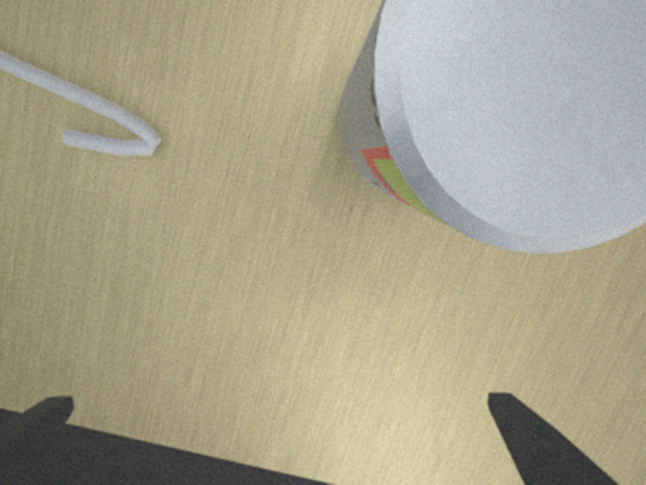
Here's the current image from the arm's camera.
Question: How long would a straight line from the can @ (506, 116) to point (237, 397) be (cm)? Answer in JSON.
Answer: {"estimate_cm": 18.8}

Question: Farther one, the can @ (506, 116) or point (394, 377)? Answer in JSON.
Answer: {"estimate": "point (394, 377)"}

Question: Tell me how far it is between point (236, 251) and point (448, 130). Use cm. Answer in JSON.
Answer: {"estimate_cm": 13.6}

